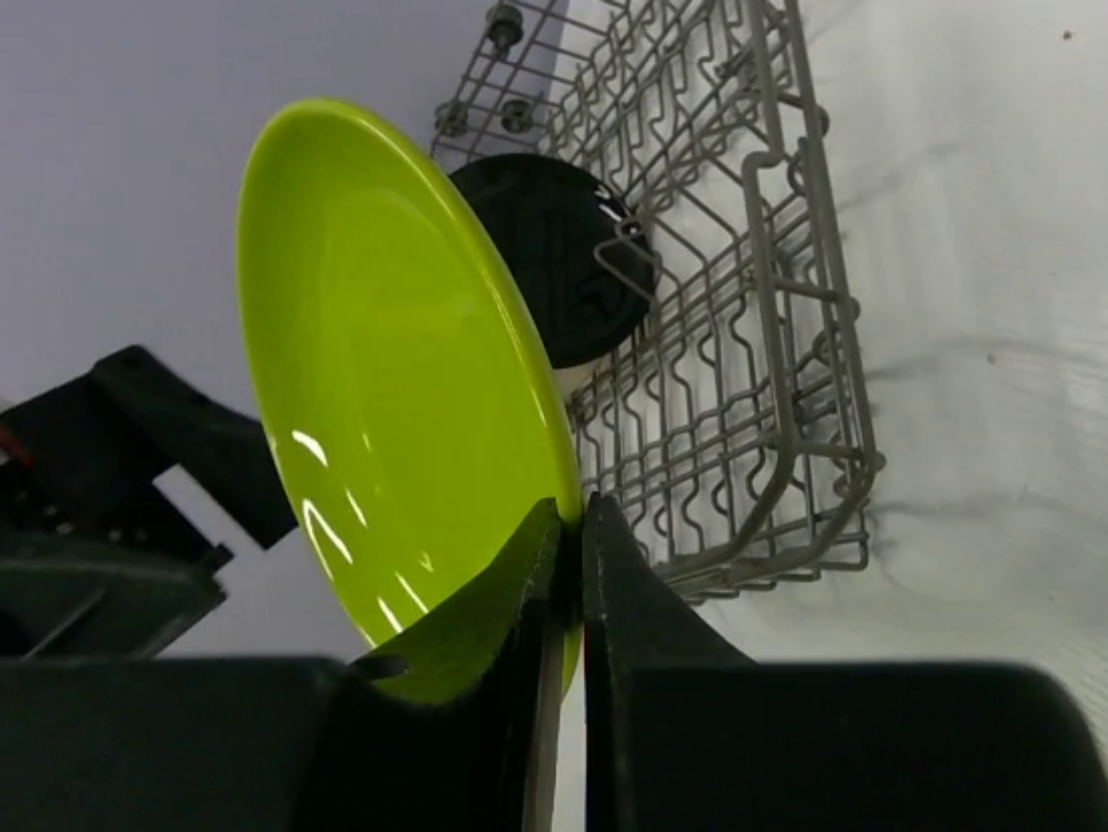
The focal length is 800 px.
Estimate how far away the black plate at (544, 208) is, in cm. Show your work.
Physical span ≈ 13.5 cm
Edges: (518, 153), (620, 340)
Span in the image = sqrt((620 - 518)^2 + (340 - 153)^2) = 213 px
Depth = focal length * physical span / span in the image = 800 * 13.5 / 213 = 50.7 cm
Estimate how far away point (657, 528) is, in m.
0.441
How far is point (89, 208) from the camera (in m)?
0.627
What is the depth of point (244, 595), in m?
0.770
